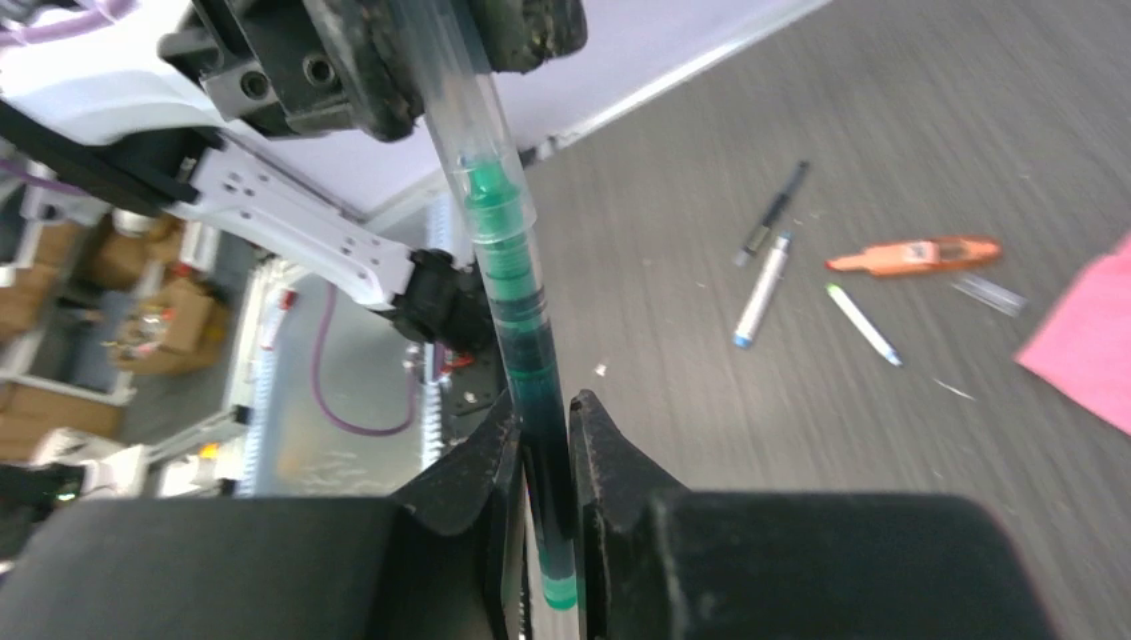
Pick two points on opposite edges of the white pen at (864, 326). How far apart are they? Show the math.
True size ≈ 8.8 cm
Endpoints: (828, 284), (899, 366)
Apparent size = √((899 - 828)² + (366 - 284)²) = 108 px
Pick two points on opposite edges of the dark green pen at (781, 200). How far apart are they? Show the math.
True size ≈ 11.9 cm
Endpoints: (737, 265), (808, 163)
Apparent size = √((808 - 737)² + (265 - 163)²) = 124 px
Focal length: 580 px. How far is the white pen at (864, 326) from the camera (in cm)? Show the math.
Depth = focal length · true size / apparent size = 580 · 8.8 / 108 = 47.3 cm
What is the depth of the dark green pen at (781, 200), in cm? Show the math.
Depth = focal length · true size / apparent size = 580 · 11.9 / 124 = 55.7 cm
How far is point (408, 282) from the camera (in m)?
0.572
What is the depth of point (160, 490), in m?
0.933
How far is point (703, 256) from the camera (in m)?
0.570
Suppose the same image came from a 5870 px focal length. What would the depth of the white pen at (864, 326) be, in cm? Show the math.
Depth = focal length · true size / apparent size = 5870 · 8.8 / 108 = 478.3 cm
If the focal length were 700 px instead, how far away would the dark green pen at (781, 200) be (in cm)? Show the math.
Depth = focal length · true size / apparent size = 700 · 11.9 / 124 = 67.2 cm
